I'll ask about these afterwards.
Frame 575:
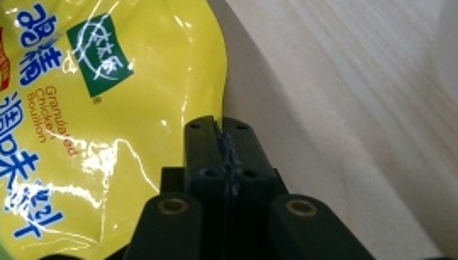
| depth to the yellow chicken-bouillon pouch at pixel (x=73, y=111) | 13.0 centimetres. |
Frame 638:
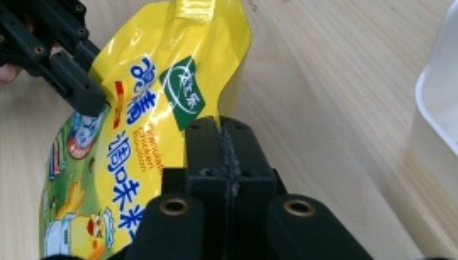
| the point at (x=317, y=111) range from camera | 25.6 centimetres. |
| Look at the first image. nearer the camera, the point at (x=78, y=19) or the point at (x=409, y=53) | The point at (x=409, y=53). |
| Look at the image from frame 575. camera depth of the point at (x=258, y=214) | 7.7 centimetres. |
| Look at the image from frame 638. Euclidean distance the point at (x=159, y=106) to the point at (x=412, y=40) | 19.9 centimetres. |
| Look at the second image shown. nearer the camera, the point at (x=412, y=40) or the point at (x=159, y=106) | The point at (x=159, y=106). |
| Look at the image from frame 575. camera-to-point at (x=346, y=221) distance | 11.6 centimetres. |
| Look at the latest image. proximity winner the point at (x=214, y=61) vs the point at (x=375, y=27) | The point at (x=214, y=61). |
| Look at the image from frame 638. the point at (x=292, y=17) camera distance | 30.4 centimetres. |
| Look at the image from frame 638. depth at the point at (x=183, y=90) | 14.8 centimetres. |
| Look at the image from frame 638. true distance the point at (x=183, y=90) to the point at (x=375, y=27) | 19.0 centimetres. |
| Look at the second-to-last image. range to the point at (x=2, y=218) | 12.6 centimetres. |
